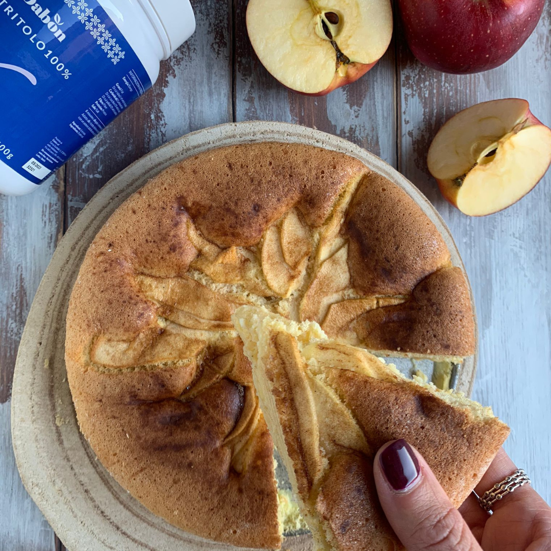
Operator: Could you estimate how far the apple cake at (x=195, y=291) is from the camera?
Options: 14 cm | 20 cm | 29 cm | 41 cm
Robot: 41 cm
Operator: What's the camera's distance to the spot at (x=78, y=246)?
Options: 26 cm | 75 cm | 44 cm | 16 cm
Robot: 44 cm
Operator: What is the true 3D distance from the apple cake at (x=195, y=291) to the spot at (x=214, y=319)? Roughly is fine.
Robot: 2 cm
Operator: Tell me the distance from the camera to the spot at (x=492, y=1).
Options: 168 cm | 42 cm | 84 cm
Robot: 42 cm
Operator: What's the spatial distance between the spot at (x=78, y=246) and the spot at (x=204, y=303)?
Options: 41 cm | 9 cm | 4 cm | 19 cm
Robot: 9 cm
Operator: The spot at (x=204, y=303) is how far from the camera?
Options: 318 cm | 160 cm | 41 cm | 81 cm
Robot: 41 cm
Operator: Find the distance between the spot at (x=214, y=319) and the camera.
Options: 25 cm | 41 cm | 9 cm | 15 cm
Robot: 41 cm
